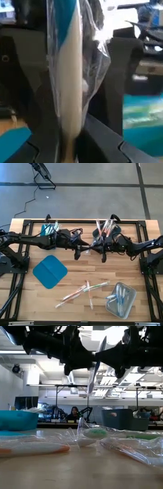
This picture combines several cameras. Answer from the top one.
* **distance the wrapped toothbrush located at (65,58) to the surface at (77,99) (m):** 0.016
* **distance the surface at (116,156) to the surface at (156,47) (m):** 0.147
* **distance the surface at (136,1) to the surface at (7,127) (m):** 3.343
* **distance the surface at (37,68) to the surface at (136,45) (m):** 0.070
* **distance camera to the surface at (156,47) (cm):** 19.6
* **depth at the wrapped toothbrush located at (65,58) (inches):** 3.4
